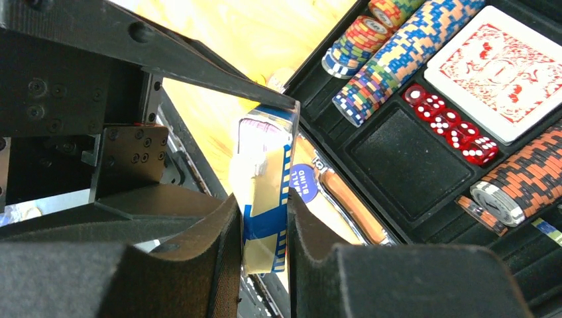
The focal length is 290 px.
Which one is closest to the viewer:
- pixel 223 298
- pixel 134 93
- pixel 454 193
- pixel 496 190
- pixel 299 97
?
pixel 223 298

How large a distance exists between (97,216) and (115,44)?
0.08 m

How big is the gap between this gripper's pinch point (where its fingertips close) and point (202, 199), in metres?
0.05

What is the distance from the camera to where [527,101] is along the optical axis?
0.22m

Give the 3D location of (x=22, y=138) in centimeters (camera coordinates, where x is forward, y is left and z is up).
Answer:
(12.5, 11.3, 0.8)

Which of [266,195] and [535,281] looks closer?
[266,195]

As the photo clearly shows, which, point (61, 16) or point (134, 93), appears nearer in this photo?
point (61, 16)

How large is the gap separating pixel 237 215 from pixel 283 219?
0.071 ft

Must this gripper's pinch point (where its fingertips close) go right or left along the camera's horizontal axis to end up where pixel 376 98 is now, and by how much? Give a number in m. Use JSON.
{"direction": "right", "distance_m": 0.098}

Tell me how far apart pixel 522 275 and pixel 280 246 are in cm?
22.4

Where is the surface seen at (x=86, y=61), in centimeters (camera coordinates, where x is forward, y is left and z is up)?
(12.4, 8.5, 4.2)

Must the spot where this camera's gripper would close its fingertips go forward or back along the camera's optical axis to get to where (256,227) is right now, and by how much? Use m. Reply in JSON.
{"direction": "back", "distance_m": 0.030}

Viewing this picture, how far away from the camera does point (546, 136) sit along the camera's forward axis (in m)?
0.20

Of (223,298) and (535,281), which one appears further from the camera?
(535,281)

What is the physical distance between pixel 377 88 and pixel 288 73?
135 millimetres

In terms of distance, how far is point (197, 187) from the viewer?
43.0 centimetres

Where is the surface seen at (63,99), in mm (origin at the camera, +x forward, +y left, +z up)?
(120, 91, 25)

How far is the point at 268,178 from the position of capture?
4.54 inches

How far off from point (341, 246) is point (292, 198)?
0.09 m

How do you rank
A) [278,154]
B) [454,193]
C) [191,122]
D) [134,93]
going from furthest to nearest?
[191,122], [454,193], [134,93], [278,154]

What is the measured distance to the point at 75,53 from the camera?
119 millimetres

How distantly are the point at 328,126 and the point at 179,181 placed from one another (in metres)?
0.25

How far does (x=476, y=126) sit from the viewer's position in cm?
24.0

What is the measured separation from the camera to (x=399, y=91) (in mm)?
270

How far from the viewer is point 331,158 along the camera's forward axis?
0.948ft

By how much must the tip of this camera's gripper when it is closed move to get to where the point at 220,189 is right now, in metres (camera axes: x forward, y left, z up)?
(0.262, 0.078, -0.026)

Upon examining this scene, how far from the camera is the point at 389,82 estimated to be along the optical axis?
260mm
